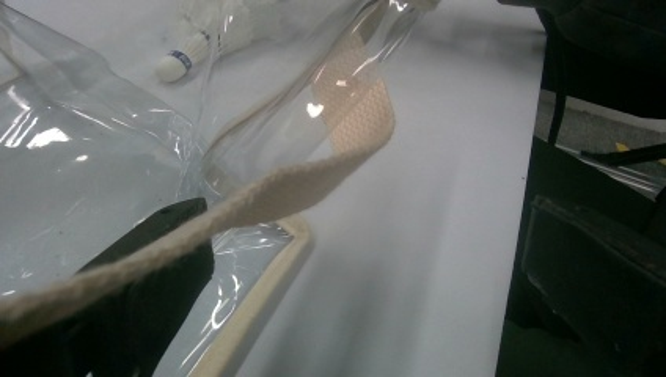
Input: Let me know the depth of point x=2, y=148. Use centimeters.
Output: That's 20.3 cm.
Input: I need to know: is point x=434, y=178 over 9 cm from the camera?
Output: yep
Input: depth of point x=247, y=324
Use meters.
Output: 0.145 m, roughly.
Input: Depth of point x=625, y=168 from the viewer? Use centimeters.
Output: I'd say 118.0 cm.
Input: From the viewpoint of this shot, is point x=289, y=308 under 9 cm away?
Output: nope
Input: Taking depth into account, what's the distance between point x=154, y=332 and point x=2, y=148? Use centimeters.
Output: Straight line: 22.1 cm.
